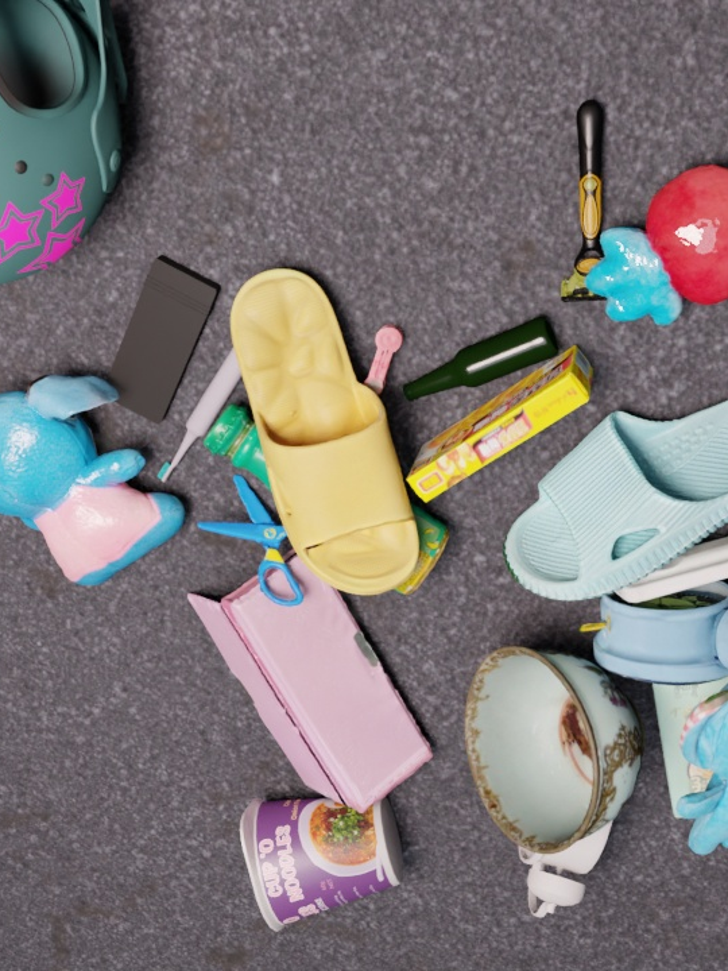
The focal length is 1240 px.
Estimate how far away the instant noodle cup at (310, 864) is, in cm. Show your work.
Endpoints: (245, 864), (401, 864)
Real span ≈ 14.4 cm
Span in the image = 401 - 245 = 156 px
Depth = focal length * real span / span in the image = 1240 * 14.4 / 156 = 114.5 cm
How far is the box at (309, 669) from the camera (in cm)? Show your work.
Endpoints: (252, 577), (384, 796)
Real span ≈ 23.0 cm
Span in the image = sqrt((384 - 252)^2 + (796 - 577)^2) = 256 px
Depth = focal length * real span / span in the image = 1240 * 23.0 / 256 = 111.4 cm
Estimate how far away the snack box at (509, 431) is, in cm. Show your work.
Endpoints: (409, 484), (591, 366)
Real span ≈ 16.6 cm
Span in the image = sqrt((591 - 409)^2 + (484 - 366)^2) = 217 px
Depth = focal length * real span / span in the image = 1240 * 16.6 / 217 = 94.9 cm
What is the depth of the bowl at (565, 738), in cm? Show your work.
Endpoints: (551, 652), (551, 853)
Real span ≈ 15.9 cm
Span in the image = 853 - 652 = 201 px
Depth = focal length * real span / span in the image = 1240 * 15.9 / 201 = 98.1 cm
